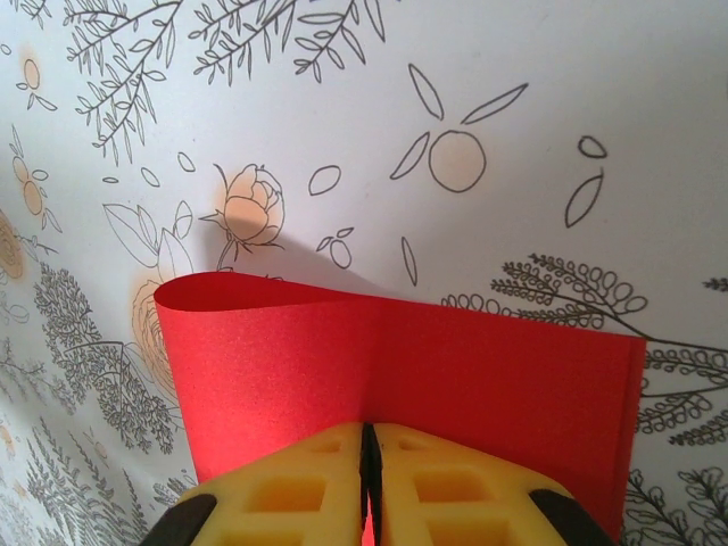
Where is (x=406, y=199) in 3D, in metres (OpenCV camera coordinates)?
(0.006, -0.012, 0.074)

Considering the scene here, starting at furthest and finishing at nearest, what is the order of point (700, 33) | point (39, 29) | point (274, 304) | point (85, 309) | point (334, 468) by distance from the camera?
point (85, 309) > point (39, 29) > point (274, 304) > point (334, 468) > point (700, 33)

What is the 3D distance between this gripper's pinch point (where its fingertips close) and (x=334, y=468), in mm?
24

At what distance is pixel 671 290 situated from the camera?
5.7 cm

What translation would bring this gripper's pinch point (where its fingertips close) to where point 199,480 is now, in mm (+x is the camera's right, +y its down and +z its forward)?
(-48, 22, 29)

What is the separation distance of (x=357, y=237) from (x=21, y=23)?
0.397ft

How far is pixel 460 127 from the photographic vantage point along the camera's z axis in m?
0.066

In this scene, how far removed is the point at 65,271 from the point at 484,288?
0.147 meters

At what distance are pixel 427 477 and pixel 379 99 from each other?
0.061 meters

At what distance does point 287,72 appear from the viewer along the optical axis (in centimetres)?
7.9

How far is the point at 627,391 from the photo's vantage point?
0.206ft

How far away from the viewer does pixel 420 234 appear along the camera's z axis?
0.074 metres

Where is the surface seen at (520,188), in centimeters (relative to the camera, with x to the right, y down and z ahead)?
(2.2, -1.2, 6.3)

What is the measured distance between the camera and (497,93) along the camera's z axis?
0.062 metres

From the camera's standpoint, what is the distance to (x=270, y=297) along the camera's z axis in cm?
9.2

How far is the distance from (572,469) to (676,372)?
22 mm

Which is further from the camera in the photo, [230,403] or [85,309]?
[85,309]

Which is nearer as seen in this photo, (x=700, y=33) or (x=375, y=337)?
(x=700, y=33)

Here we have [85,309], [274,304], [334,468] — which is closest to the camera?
[334,468]

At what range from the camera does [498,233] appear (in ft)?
0.219

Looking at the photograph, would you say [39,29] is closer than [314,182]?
No

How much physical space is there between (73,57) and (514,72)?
0.375 feet

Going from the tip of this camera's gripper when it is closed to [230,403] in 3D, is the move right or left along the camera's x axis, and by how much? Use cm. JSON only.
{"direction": "left", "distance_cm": 3.2}

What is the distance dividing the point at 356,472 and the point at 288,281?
1.63 inches

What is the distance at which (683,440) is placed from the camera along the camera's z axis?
0.061 meters

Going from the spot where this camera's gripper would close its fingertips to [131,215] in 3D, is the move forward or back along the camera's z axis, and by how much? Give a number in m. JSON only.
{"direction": "forward", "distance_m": 0.026}

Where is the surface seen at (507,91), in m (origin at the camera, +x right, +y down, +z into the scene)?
(0.019, -0.025, 0.061)
